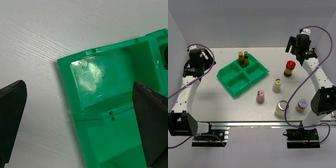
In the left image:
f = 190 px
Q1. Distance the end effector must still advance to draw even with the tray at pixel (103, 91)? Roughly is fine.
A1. 5 inches

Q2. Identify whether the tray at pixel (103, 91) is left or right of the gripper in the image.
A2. right

